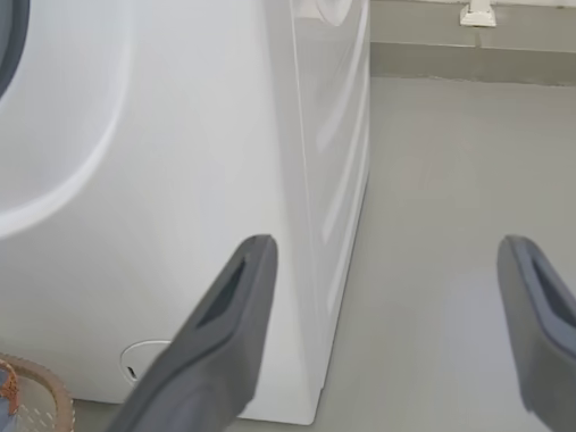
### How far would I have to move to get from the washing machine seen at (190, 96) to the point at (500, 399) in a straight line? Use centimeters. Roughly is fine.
Approx. 41 cm

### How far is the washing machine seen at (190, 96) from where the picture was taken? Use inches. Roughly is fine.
Approx. 12 in

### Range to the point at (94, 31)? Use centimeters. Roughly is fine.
Approx. 31 cm

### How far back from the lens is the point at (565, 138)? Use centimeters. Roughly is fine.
Approx. 85 cm

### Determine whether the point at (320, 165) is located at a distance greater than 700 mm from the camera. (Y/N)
N

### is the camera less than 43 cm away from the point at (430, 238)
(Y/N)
N

